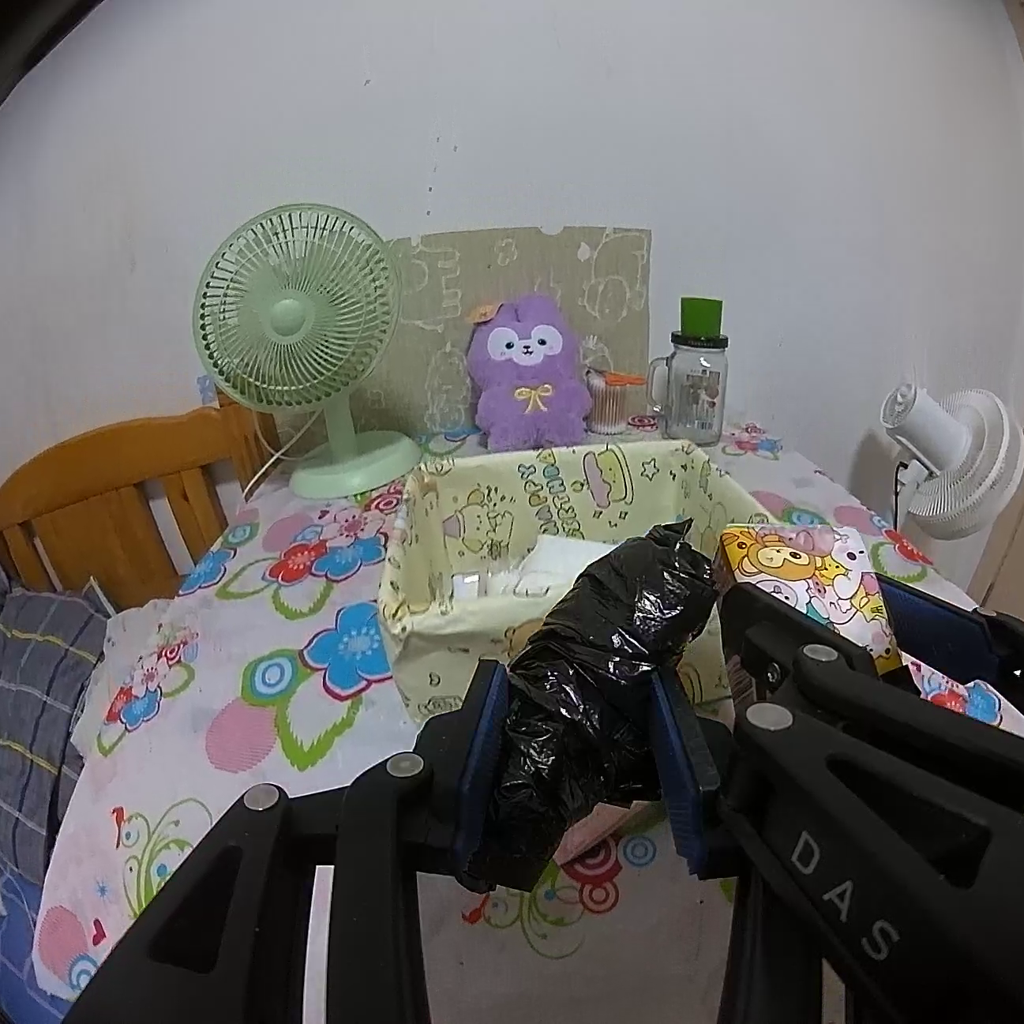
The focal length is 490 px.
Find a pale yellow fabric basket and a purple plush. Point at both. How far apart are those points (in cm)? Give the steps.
Pale yellow fabric basket: at (474, 512), depth ≈ 32.4 cm
Purple plush: at (522, 355), depth ≈ 54.0 cm
Difference across the image ≈ 20.4 cm
Depth difference = 54.0 − 32.4 = 21.6 cm
Straight-line distance = √(difference across the image² + depth difference²) = √(20.4² + 21.6²) = 29.7 cm
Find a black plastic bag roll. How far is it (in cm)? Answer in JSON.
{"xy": [575, 751], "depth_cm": 10.5}
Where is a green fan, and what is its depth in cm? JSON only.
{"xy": [298, 294], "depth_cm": 34.5}
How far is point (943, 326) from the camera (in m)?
0.697
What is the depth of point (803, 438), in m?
0.784
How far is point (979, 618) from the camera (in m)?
0.095
